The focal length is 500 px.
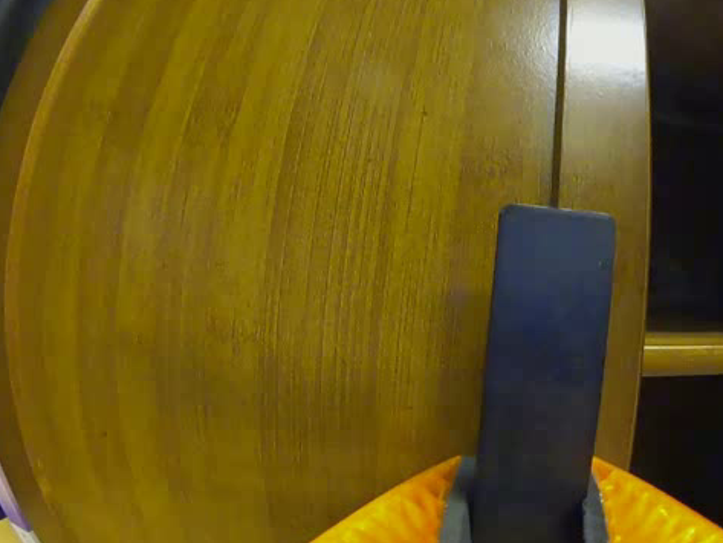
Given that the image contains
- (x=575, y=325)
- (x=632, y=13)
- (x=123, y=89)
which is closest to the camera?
(x=575, y=325)

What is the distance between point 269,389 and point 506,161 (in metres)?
0.118

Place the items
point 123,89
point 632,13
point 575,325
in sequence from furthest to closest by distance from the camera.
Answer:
point 123,89, point 632,13, point 575,325

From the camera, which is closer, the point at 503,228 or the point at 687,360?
the point at 503,228

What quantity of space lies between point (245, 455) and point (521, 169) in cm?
15.1

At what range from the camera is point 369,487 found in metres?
0.160

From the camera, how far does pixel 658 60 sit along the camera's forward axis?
10.80 inches

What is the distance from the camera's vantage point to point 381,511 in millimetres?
114

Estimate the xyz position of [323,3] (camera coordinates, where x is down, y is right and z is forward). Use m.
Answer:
(-0.112, -0.022, 0.161)

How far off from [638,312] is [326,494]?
0.132m

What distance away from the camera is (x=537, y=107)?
148 millimetres

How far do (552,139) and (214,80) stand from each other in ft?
0.416

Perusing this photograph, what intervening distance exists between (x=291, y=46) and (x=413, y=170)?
7.2 cm

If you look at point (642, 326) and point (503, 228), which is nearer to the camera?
point (503, 228)

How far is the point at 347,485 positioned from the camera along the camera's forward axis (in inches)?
6.33

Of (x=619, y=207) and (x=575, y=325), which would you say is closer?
(x=575, y=325)

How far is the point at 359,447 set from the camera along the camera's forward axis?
0.524 ft

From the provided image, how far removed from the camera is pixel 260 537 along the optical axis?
0.167 meters

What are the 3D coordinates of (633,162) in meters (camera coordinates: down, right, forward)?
(-0.041, 0.089, 0.140)

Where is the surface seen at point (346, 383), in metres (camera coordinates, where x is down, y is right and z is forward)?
(0.042, -0.007, 0.160)

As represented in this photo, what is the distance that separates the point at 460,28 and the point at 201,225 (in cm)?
12.1

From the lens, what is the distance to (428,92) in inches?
6.08

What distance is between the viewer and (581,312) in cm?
10.5
